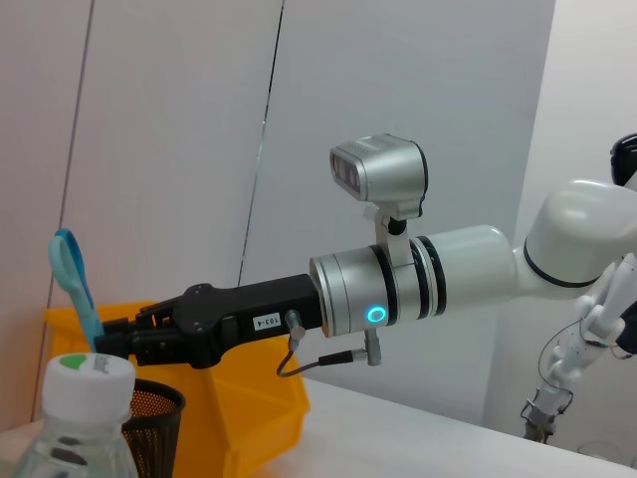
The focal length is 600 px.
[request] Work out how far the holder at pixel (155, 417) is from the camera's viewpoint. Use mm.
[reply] 389 millimetres.
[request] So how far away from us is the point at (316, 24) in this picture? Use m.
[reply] 0.948 metres.
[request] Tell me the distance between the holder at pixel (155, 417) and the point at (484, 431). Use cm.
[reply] 53.9 centimetres.
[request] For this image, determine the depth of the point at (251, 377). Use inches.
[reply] 23.7 inches.
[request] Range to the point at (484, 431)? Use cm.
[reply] 79.7 centimetres.
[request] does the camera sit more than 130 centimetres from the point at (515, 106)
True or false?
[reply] False.
